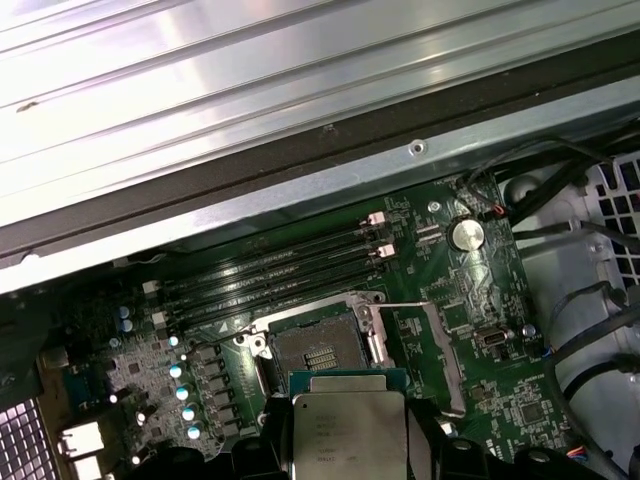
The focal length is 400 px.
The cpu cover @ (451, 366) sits 24.9cm from the camera.
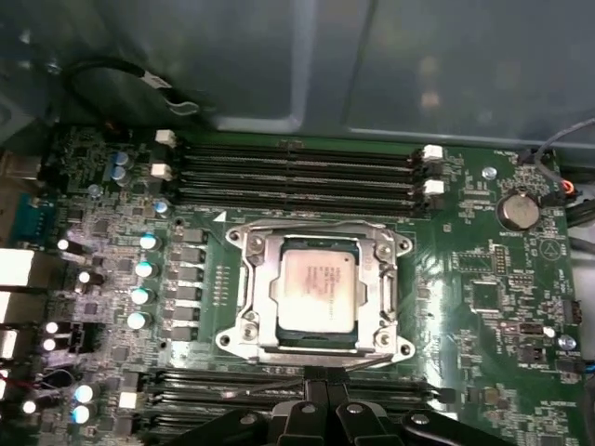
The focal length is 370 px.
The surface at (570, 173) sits 23.3cm from the camera.
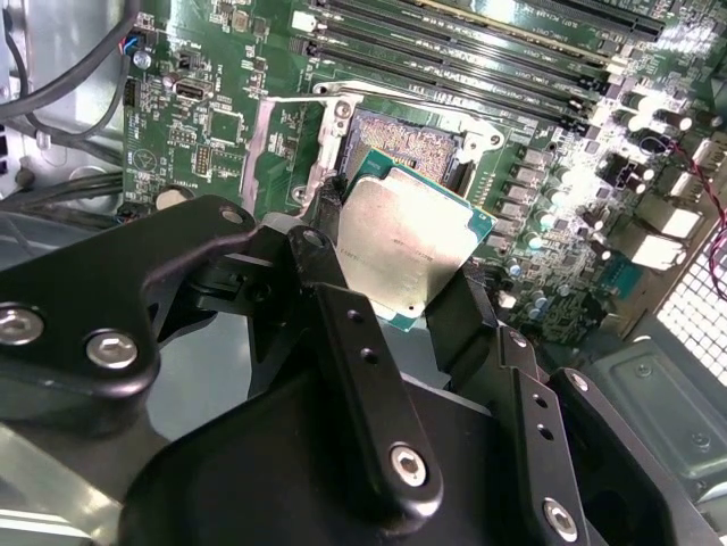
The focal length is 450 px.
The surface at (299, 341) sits 9.2cm from the camera.
